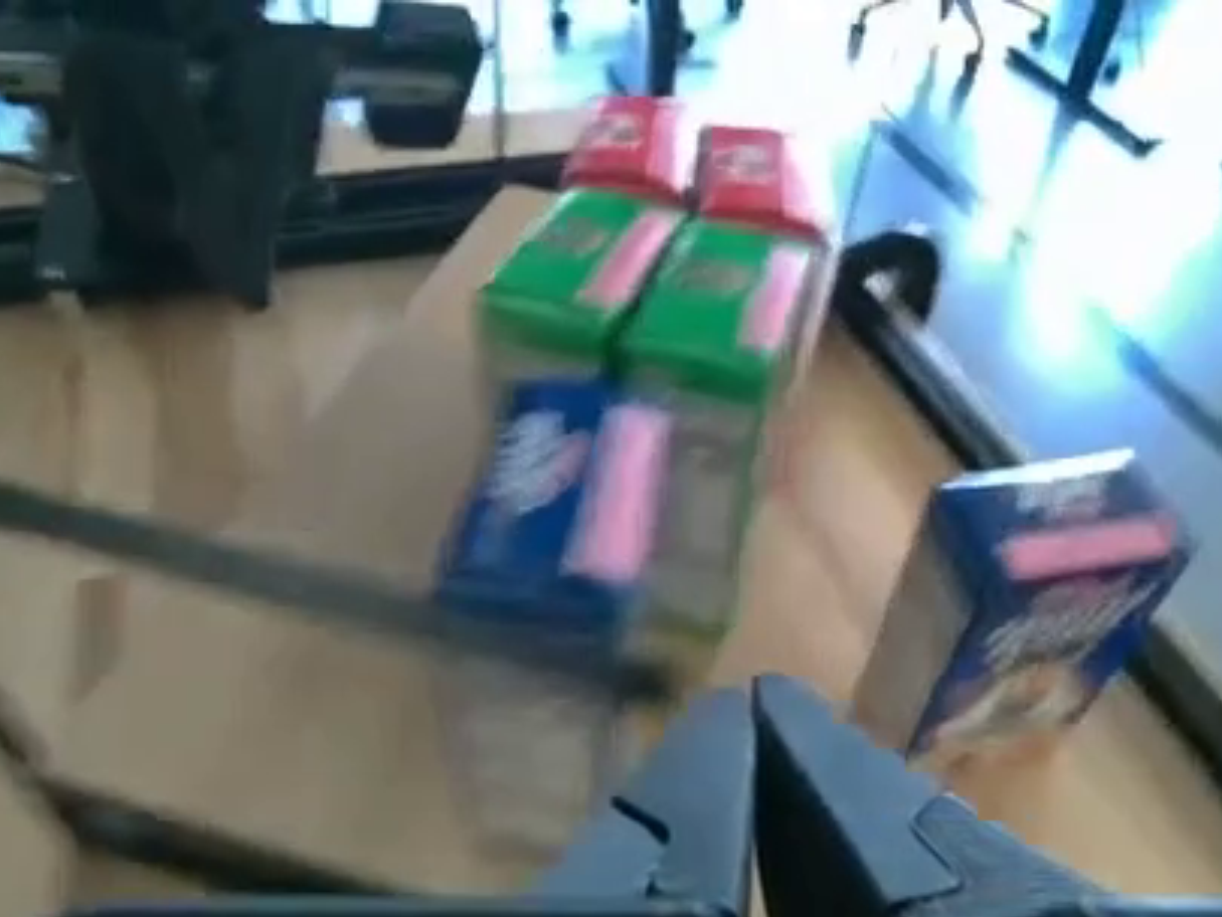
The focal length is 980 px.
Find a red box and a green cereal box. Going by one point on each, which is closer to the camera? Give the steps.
Red box: at (629, 152), depth ≈ 33.8 cm
Green cereal box: at (562, 291), depth ≈ 28.1 cm
Depths: 28.1 < 33.8
Answer: green cereal box
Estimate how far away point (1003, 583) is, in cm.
28.4
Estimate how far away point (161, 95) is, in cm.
27.5
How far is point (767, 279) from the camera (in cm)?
29.3
